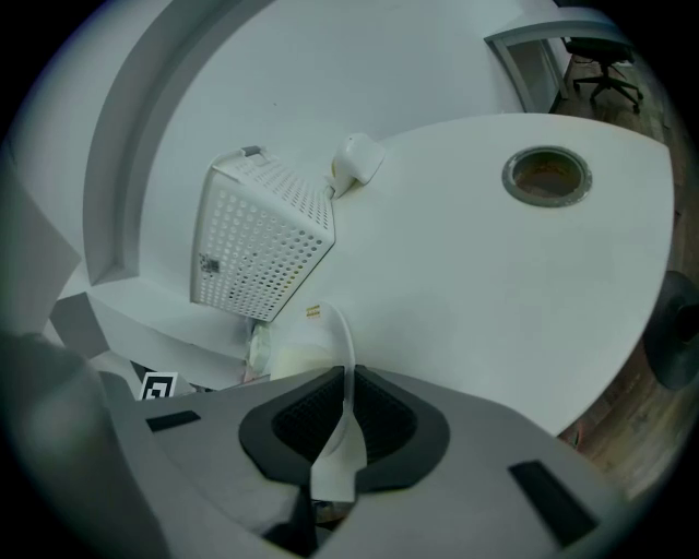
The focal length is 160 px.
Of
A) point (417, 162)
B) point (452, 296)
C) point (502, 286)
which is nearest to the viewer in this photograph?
point (502, 286)

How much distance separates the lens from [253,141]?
33.0 cm

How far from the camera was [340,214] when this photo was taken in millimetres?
316

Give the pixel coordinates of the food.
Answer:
[295, 355]

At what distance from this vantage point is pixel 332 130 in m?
0.369

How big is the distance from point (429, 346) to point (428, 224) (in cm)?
10.3

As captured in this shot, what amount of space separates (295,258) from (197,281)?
0.216 m

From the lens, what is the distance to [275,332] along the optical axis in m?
0.353

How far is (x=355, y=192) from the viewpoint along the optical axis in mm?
304

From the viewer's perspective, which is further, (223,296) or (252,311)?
(252,311)

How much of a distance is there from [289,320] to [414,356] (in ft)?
0.871

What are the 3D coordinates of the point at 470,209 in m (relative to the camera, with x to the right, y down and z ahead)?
(0.093, -0.056, 0.106)

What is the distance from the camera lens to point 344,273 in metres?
0.215

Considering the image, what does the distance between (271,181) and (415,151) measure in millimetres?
227

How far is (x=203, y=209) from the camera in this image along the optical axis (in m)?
0.174

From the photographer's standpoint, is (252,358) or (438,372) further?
(252,358)

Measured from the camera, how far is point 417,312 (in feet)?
0.373

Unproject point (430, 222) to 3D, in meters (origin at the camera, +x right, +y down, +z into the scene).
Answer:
(0.071, -0.052, 0.134)
